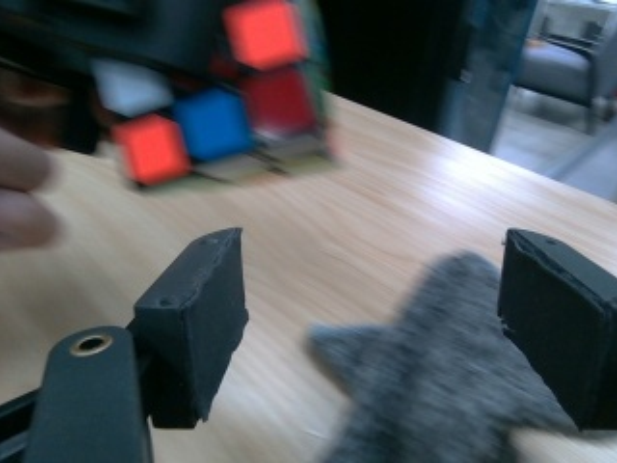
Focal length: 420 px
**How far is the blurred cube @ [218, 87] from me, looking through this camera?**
11 cm

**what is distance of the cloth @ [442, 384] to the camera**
15 cm

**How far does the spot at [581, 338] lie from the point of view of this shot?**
7 cm

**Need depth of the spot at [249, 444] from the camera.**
18 cm

